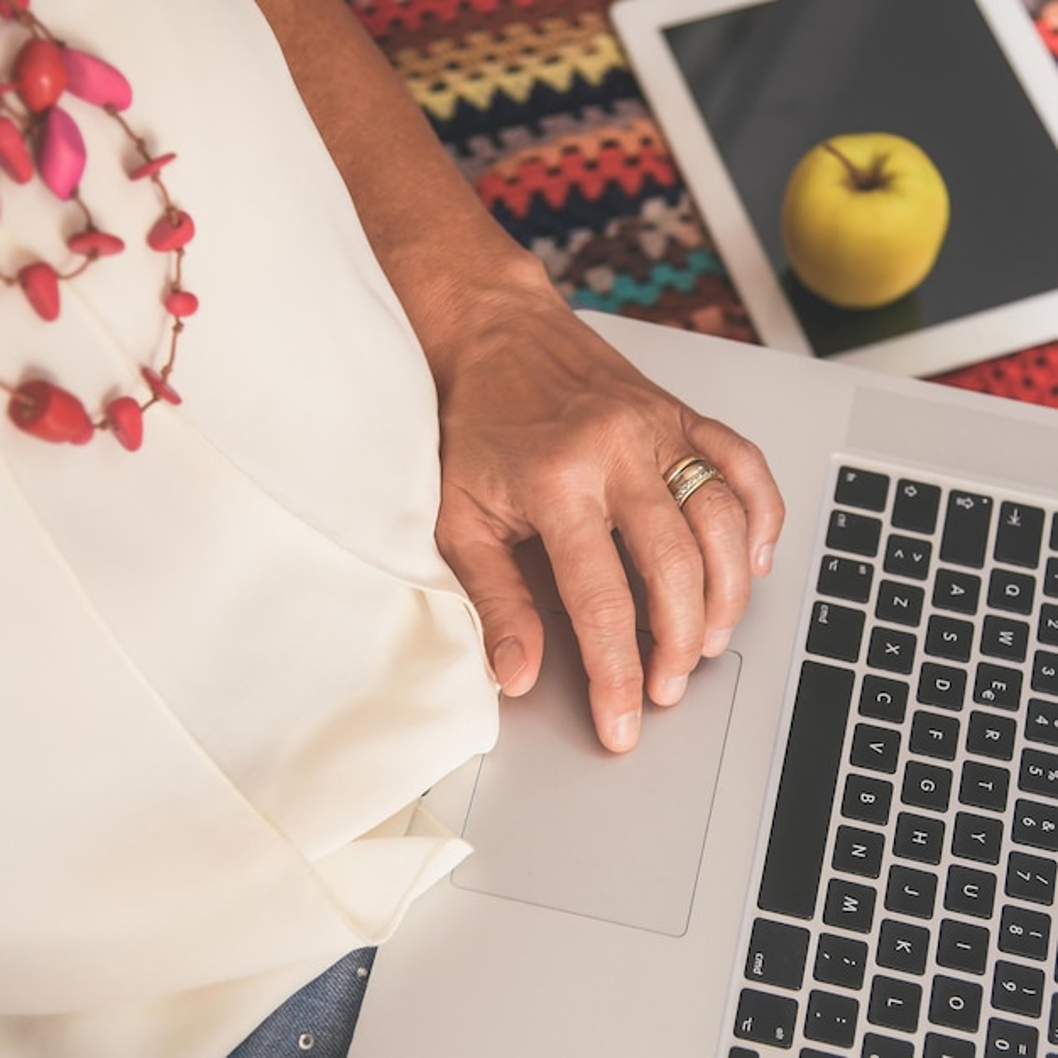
How long is the keyboard key at (805, 790) in reality?
Answer: 8.8 cm.
From this photo, how wide is the green apple at (864, 218)?
Answer: 7.2 cm.
Teleop here, how wide is the laptop trackpad so I can set the jaws?
Answer: 11.6 cm.
Not the pixel distance, the real one: how far is the green apple at (864, 218) from the keyboard key at (805, 790)?
Answer: 23.7 cm.
How far does the camera sit from the green apple at (864, 218)?
Answer: 82.1 cm.
How far into the scene is the laptop trackpad, counting from the camera?
Answer: 73.1 cm.
